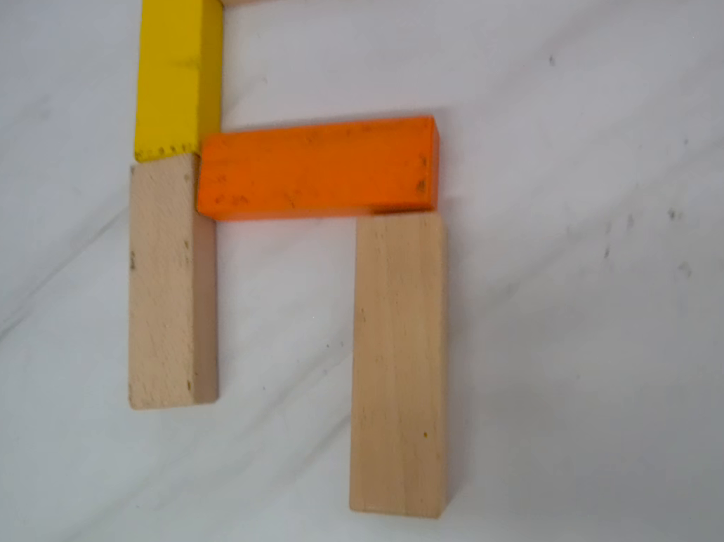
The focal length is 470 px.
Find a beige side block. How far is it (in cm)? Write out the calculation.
Location: (399, 364)
Edges: (352, 364), (448, 364)
Size in the image = 448 − 352 = 96 px
Physical size ≈ 3.0 cm
Depth = focal length × physical size ÷ size in the image = 470 × 3.0 ÷ 96 = 14.7 cm
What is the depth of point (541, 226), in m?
0.16
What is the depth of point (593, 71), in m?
0.16
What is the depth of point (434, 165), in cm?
15.5
